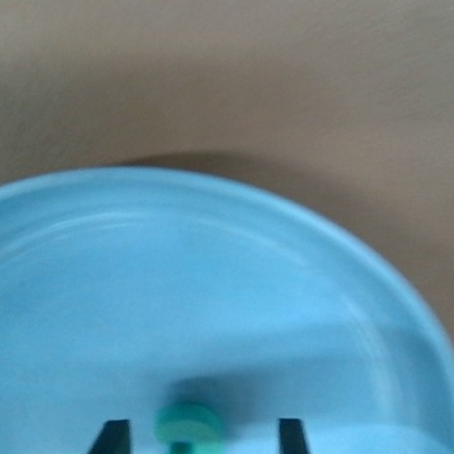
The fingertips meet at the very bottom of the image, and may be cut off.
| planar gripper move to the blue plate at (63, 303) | Left 4.5 cm, then up 4.5 cm. |
